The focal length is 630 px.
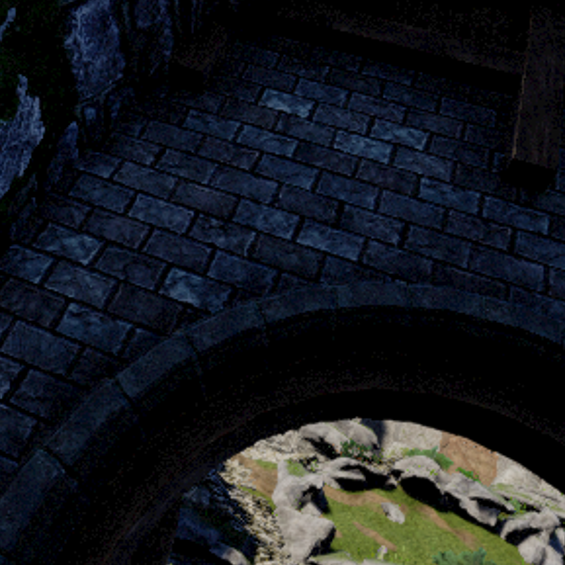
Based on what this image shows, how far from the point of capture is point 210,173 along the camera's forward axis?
3.58 metres

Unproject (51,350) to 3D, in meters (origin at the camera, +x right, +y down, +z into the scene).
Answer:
(-1.09, 0.30, 2.97)

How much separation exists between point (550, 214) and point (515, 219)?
0.71ft

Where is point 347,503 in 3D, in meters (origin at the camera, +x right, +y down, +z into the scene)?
(2.66, 9.35, 30.33)

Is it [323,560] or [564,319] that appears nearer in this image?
[564,319]

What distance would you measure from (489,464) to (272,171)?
149 ft

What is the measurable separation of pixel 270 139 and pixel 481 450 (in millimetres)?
45166

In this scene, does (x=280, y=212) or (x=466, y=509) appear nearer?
(x=280, y=212)

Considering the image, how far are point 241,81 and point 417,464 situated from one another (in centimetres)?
3189

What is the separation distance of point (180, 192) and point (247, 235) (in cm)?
47

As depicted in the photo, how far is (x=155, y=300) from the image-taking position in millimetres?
3148

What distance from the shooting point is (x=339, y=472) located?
32.1 meters

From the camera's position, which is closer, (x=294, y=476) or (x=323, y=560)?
(x=323, y=560)

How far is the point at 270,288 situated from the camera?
3.24m

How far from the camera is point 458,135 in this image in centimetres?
389

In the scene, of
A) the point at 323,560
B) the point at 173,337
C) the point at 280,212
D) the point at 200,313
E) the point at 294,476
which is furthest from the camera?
the point at 294,476

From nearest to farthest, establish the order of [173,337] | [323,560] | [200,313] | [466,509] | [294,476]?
[173,337] → [200,313] → [323,560] → [294,476] → [466,509]

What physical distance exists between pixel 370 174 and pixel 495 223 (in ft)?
2.40

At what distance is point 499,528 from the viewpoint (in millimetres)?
33105

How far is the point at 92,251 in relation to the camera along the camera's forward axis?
3.25 m

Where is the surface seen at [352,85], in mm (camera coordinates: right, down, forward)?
(464, -1332, 4055)

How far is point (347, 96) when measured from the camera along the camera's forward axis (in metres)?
3.99

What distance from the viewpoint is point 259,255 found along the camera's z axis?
3332 millimetres
